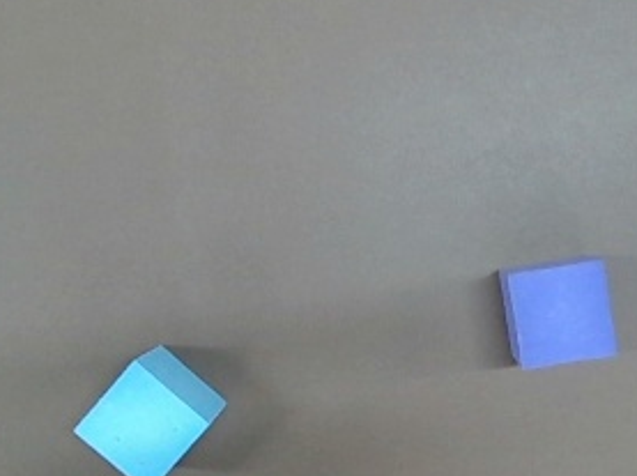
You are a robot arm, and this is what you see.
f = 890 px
The purple cube at (557,304) width?
Options: 0.04 m | 0.09 m | 0.06 m
0.06 m
Measured side to side, is the light-blue cube at (159,408) larger than 0.04 m?
Options: No | Yes
Yes
